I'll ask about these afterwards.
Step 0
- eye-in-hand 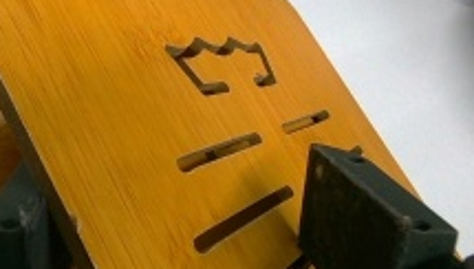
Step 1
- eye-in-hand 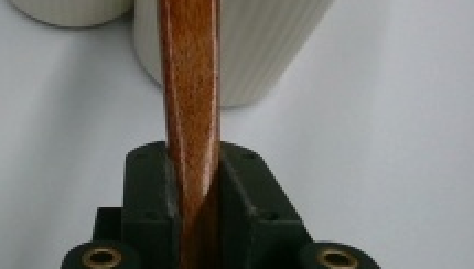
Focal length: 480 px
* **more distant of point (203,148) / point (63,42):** Point (63,42).
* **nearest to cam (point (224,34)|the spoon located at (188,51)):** The spoon located at (188,51).
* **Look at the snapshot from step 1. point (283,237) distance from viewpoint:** 7.9 cm.
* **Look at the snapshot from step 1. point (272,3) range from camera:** 18.3 cm.
